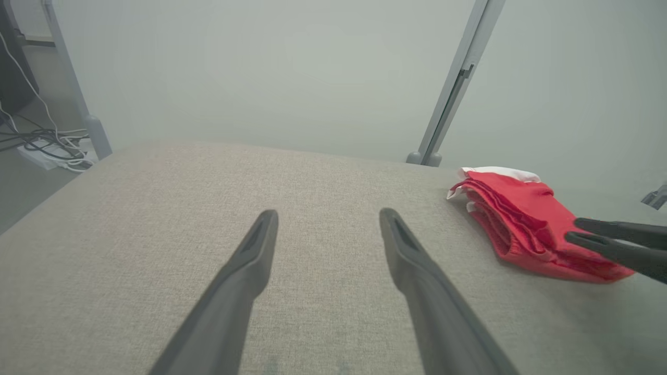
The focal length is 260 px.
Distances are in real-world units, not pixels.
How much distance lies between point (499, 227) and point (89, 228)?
427mm

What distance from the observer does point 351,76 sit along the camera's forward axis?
26.01 inches

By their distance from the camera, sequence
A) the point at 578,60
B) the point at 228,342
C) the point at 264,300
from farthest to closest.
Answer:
the point at 578,60 → the point at 264,300 → the point at 228,342

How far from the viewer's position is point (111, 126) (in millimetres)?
721

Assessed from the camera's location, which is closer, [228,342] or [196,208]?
[228,342]

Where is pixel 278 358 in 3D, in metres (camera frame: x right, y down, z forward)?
(-0.037, 0.110, 0.173)

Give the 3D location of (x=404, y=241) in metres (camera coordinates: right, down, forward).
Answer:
(0.024, 0.014, 0.084)

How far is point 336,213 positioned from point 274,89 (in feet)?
1.680

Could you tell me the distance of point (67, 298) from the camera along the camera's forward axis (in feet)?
0.606

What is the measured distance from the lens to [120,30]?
57.2 centimetres

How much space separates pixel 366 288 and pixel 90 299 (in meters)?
0.218

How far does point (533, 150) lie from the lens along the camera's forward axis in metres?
0.814

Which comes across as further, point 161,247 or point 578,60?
point 578,60

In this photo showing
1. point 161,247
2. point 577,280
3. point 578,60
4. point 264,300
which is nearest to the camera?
point 264,300

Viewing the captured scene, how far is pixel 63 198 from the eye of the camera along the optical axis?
0.919 ft

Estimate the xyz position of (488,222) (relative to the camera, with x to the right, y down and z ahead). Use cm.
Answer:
(19.0, 2.9, 30.6)

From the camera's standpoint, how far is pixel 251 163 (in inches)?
14.88

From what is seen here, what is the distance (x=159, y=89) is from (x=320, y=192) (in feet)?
2.029

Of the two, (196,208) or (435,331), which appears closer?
(435,331)

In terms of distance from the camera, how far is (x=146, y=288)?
0.650ft

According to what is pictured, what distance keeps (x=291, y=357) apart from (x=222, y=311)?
139mm

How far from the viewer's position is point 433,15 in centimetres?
58.4

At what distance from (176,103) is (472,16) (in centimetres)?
78.6
